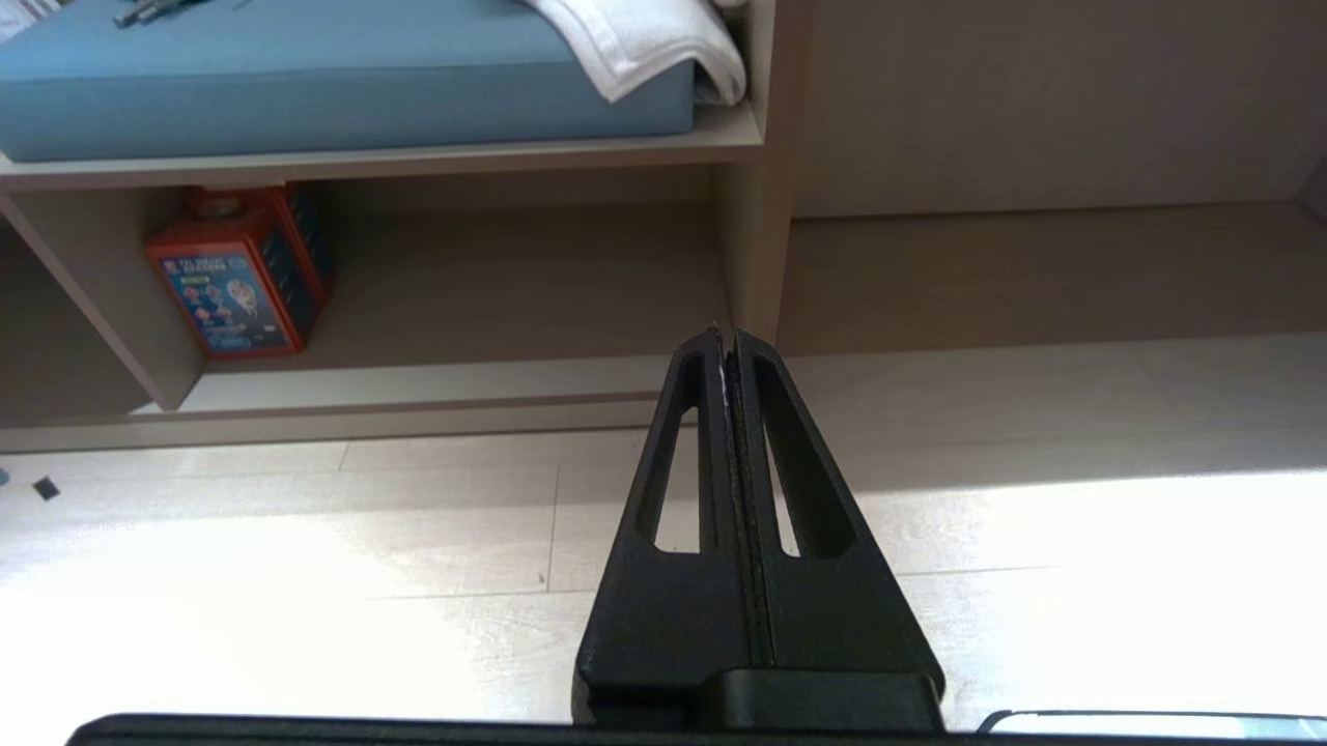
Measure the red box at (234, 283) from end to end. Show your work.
Actual size: about 19.7 cm
Endpoints: (204, 221), (269, 354)
Size in pixels = sqrt((269 - 204)^2 + (354 - 221)^2) = 148 px
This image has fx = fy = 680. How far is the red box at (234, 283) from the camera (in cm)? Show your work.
Distance from the camera = focal length * actual size / size in pixels = 680 * 19.7 / 148 = 90.5 cm
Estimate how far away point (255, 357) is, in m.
0.983
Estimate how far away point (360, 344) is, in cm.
100.4
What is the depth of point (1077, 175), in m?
1.298
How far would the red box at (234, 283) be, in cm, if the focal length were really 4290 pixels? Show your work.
Distance from the camera = focal length * actual size / size in pixels = 4290 * 19.7 / 148 = 571.0 cm
